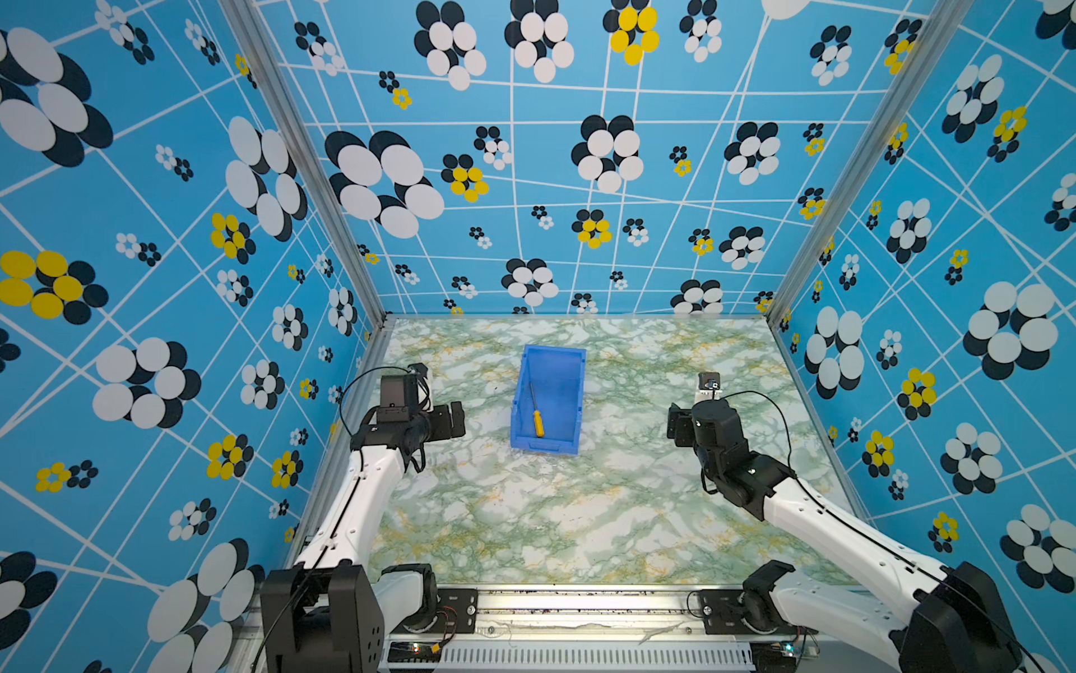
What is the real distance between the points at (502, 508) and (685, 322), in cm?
73.7
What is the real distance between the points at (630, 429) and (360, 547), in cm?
67.4
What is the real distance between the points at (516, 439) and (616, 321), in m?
0.498
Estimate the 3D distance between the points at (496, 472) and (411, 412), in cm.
31.5
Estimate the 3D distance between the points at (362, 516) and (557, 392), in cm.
63.1
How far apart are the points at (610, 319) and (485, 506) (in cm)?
63.3
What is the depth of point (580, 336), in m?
1.187
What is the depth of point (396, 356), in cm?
113.9
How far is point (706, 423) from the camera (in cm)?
62.1
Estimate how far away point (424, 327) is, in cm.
120.4
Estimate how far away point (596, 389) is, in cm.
106.4
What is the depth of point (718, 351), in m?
1.144
